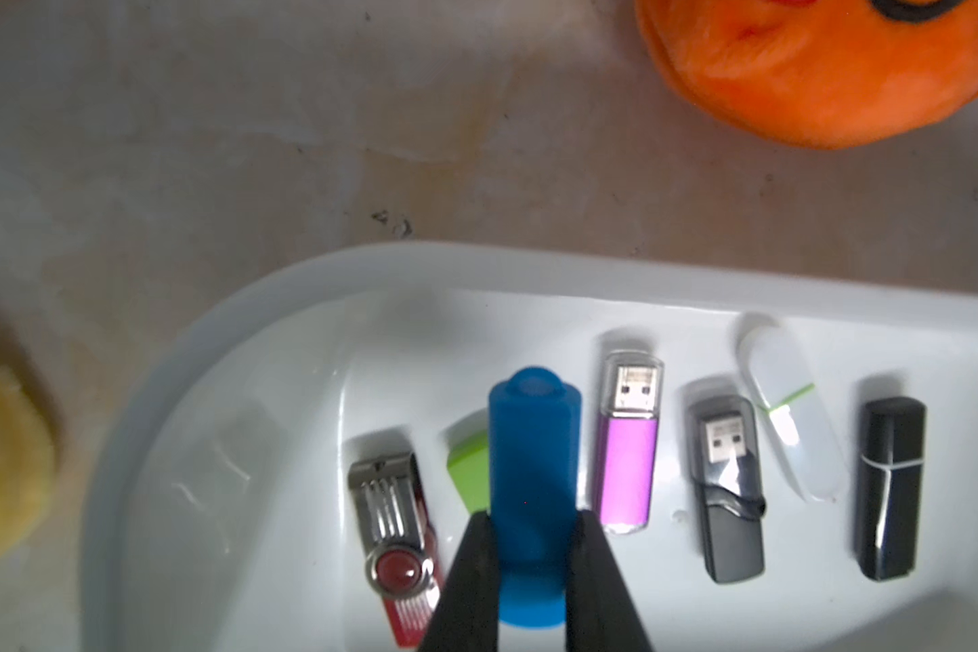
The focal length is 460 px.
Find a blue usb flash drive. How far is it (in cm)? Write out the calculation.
Location: (523, 445)
Edges: (490, 497), (576, 497)
Size in pixels = 576 − 490 = 86 px
Real size ≈ 1.5 cm
Depth = focal length × real size ÷ size in pixels = 460 × 1.5 ÷ 86 = 8.0 cm
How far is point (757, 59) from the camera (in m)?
0.083
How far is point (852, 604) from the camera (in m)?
0.155
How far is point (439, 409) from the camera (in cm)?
13.2
